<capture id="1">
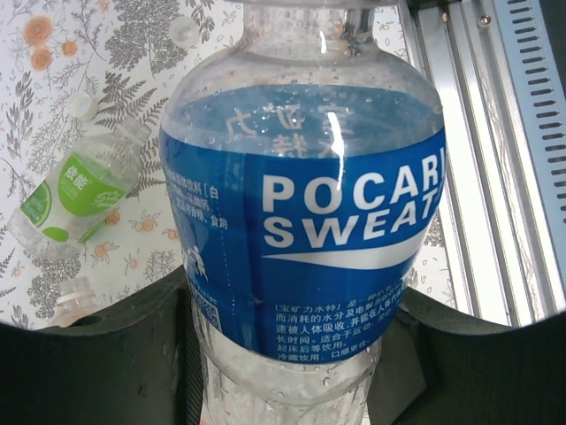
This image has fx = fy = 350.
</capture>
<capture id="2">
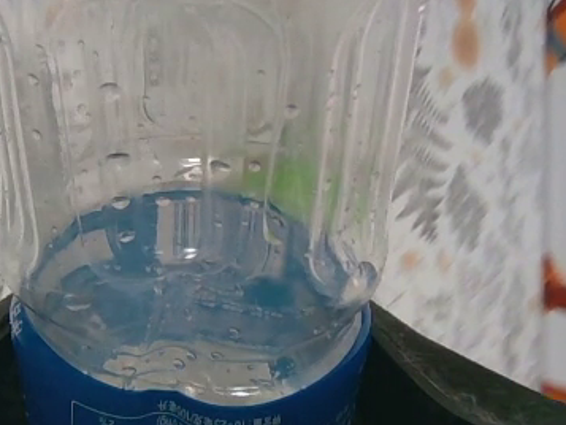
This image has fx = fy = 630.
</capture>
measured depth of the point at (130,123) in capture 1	352 millimeters.
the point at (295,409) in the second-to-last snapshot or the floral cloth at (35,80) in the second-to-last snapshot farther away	The floral cloth at (35,80) in the second-to-last snapshot.
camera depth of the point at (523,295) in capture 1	300 millimeters.
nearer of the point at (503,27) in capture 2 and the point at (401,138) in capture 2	The point at (401,138) in capture 2.
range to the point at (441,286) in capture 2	535 millimeters.
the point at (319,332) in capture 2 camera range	109 millimeters.
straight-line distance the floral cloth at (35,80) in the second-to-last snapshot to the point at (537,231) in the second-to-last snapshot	568 millimeters.
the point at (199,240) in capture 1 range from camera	66 millimeters.
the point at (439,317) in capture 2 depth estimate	536 millimeters.
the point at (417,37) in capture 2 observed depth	507 millimeters.
